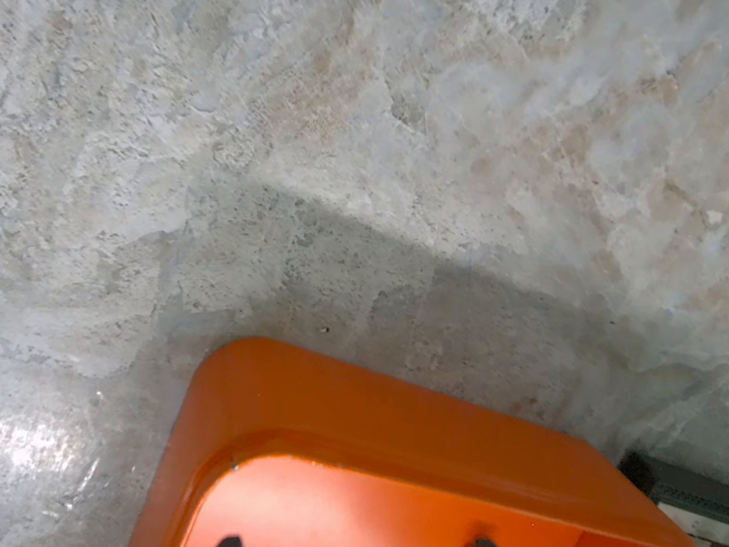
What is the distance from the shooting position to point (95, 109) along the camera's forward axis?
0.157 m

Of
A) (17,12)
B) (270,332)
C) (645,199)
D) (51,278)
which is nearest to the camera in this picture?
(17,12)

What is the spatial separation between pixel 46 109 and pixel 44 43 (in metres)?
0.017

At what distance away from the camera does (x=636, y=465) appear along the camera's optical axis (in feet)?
0.819

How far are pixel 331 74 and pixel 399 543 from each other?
0.558 feet

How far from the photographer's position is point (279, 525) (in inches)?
8.33

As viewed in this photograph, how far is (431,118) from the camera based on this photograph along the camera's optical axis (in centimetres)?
18.5

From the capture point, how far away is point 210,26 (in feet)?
0.521

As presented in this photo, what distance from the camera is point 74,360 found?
0.177 metres

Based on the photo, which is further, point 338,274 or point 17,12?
point 338,274

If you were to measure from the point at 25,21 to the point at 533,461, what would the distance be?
20.0 centimetres

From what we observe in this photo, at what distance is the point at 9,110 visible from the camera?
0.152 meters

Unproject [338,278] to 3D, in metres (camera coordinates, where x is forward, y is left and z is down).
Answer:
(0.193, 0.009, 0.001)

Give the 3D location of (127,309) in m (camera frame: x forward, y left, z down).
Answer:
(0.177, 0.075, 0.010)

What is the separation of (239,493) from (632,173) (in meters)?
0.182

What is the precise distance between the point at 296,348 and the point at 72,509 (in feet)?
0.297

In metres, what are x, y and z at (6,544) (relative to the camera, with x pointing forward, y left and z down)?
(0.189, 0.120, 0.084)

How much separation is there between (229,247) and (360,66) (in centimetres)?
6.8

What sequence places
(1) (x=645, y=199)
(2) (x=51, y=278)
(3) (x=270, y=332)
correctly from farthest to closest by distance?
(1) (x=645, y=199) → (3) (x=270, y=332) → (2) (x=51, y=278)

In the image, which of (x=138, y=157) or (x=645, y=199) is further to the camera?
(x=645, y=199)

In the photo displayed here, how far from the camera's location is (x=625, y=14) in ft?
0.632

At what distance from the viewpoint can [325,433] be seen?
15.1 cm
